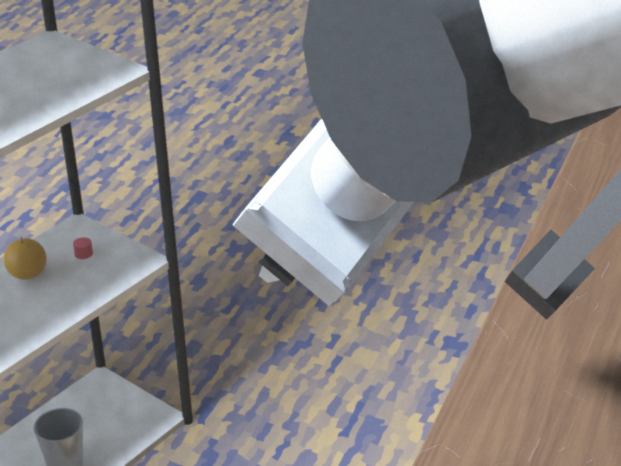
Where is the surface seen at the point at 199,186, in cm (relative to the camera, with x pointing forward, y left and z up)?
(256.7, 22.8, 9.7)

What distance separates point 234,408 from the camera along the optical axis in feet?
6.610

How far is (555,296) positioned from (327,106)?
1.053 feet

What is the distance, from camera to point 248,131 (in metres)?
2.747

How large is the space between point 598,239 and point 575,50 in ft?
1.117

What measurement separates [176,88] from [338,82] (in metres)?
2.493

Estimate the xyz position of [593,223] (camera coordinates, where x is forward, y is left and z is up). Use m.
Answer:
(0.709, -0.161, 0.006)

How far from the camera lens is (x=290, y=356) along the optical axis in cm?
211.9

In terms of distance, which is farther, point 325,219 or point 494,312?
point 494,312

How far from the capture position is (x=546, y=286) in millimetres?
737

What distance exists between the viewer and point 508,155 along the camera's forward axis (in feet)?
1.434

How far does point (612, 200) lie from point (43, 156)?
211.4 cm

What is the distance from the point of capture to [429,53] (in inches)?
16.24

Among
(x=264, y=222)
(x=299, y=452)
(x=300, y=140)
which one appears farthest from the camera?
(x=300, y=140)

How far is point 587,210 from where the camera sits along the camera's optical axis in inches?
27.90

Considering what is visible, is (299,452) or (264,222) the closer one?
(264,222)

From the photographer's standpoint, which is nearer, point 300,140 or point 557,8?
point 557,8

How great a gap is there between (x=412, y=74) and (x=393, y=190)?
0.051 metres

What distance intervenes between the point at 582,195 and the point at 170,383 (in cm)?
120.0

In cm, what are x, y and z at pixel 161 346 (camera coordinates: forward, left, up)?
(214.8, 25.7, -19.5)

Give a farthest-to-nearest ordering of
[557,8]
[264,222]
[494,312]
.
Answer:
[494,312] → [264,222] → [557,8]

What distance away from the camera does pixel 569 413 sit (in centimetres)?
78.5

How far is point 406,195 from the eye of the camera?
452 millimetres
